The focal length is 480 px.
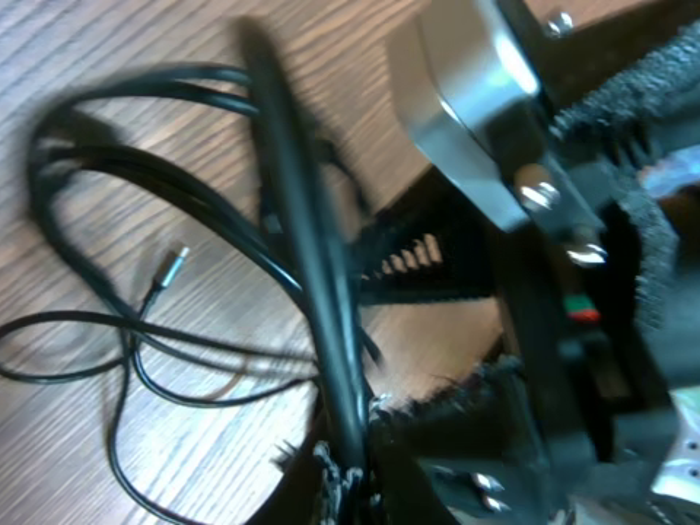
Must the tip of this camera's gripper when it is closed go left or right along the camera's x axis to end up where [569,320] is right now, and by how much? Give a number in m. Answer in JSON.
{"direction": "right", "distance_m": 0.053}

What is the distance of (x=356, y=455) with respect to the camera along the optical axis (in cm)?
7.9

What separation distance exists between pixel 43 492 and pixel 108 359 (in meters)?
0.086

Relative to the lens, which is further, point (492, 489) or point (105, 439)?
point (105, 439)

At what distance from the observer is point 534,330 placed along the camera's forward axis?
117 mm

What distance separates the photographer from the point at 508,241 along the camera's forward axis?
0.429 ft

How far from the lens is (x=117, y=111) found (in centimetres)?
28.7

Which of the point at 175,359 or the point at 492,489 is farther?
the point at 175,359

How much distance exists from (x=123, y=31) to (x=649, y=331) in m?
0.310

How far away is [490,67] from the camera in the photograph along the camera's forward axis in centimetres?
8.3

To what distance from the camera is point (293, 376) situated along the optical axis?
378 millimetres

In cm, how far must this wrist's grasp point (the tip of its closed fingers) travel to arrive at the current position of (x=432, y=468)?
3.3

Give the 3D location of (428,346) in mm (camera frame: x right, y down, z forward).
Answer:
(76, 82, 461)

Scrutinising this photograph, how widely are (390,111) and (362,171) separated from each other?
2.31 inches

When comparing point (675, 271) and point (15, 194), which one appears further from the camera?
point (15, 194)

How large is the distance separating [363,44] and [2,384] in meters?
0.338

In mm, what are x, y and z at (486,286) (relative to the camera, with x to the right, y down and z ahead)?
(53, 9, 183)

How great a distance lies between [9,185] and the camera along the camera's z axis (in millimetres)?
262

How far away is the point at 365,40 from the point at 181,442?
33.5 centimetres

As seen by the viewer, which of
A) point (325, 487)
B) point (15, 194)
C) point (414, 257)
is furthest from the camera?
point (15, 194)

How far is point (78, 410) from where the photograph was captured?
0.294 metres

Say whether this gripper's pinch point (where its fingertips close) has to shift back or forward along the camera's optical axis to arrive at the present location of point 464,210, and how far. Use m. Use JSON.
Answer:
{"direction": "forward", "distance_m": 0.065}

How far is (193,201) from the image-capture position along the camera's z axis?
316 millimetres

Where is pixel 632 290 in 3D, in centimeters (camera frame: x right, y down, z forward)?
(6.9, 0.7, 11.3)

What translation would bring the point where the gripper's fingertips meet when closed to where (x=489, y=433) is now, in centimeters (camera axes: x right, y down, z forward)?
(3.2, 0.7, 1.7)

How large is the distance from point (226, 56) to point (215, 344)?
19.9 centimetres

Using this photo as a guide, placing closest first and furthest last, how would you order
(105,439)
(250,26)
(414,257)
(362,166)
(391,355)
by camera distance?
(414,257)
(105,439)
(250,26)
(362,166)
(391,355)
